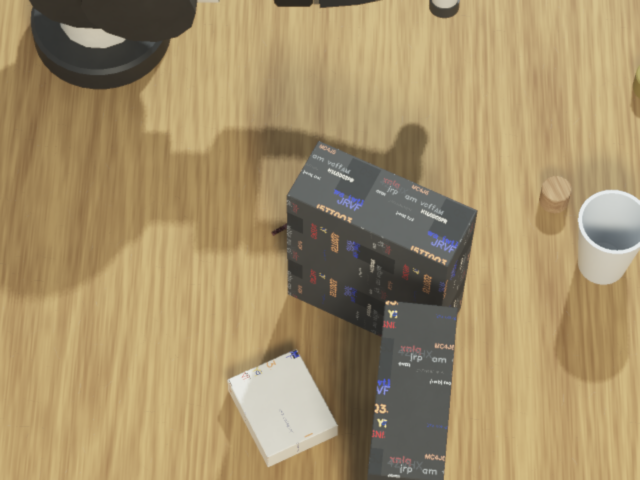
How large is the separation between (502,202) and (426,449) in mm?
411

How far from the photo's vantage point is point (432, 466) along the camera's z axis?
5.019ft

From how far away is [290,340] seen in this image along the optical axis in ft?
5.93

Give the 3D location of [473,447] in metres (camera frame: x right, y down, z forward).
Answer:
(0.142, 0.192, 1.759)

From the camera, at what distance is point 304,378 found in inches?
69.32

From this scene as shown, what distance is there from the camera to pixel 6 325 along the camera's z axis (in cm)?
181.2

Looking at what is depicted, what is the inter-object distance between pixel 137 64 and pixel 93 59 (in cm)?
4.4

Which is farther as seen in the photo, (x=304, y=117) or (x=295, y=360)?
(x=304, y=117)

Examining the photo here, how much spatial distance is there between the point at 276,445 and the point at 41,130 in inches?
16.67

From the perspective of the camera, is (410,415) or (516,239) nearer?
(410,415)

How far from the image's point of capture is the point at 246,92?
1.94 metres

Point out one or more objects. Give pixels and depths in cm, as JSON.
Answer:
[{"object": "box", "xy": [372, 240], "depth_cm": 165.1}]

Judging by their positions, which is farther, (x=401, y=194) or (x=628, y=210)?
(x=628, y=210)

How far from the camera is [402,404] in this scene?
1.55m

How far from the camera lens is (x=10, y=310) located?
1.82 m

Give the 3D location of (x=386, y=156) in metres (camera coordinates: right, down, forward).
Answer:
(0.066, -0.083, 1.903)

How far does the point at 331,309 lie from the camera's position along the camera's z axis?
181.0 centimetres

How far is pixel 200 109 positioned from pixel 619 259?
453 mm
